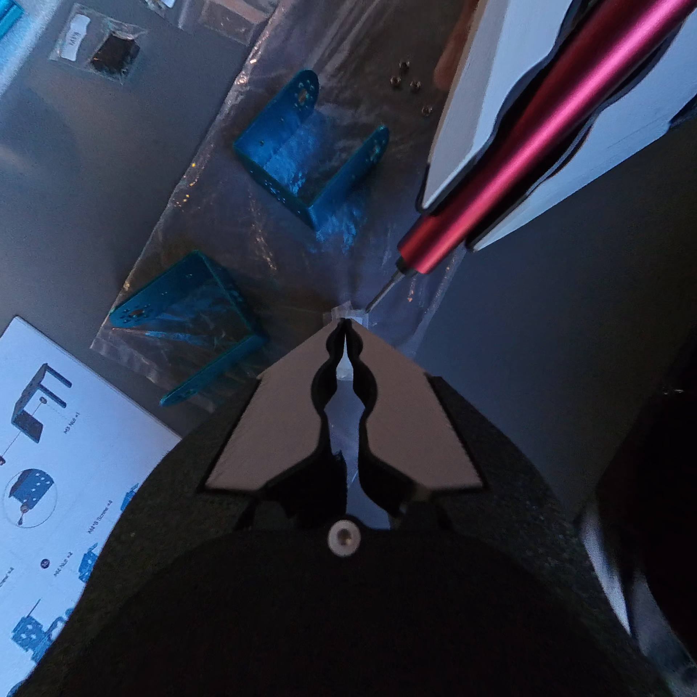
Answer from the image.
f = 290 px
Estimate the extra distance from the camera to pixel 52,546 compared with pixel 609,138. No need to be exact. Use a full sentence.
From the camera, pixel 52,546 is more distant than pixel 609,138 by 3in.
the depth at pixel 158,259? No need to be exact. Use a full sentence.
Pixel 158,259 has a depth from the camera of 7in.
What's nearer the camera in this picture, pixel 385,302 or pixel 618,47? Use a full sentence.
Between pixel 385,302 and pixel 618,47, the one more in the foreground is pixel 618,47.
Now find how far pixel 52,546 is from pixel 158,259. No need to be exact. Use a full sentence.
The straight-line distance between pixel 158,259 and pixel 52,546 is 7in.
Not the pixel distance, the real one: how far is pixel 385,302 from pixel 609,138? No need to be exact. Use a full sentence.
From pixel 385,302 to pixel 609,138 it is 4in.
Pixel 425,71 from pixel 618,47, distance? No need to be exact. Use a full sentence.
As the crow flies, pixel 425,71 to pixel 618,47 is 5in.
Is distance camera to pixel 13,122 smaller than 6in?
no
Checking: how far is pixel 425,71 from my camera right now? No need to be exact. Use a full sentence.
In camera coordinates, pixel 425,71 has a depth of 7in.
